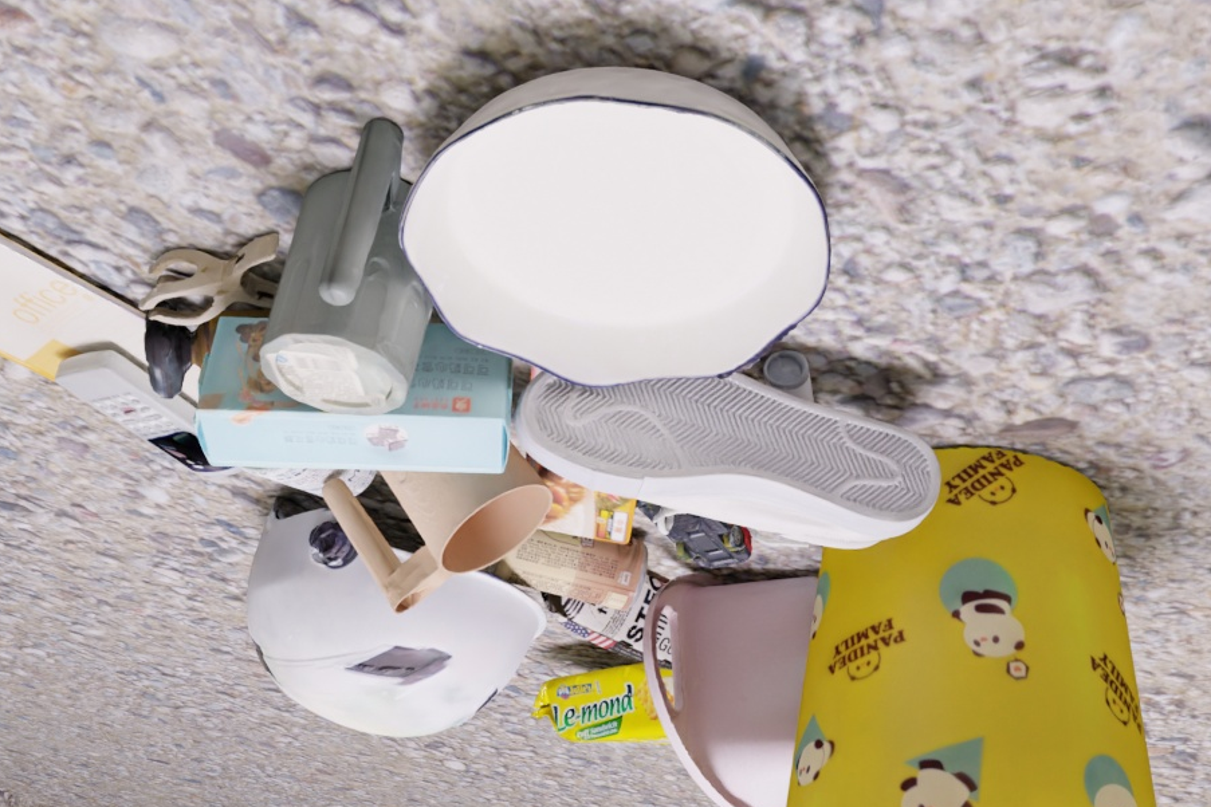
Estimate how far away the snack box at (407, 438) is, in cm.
70.6
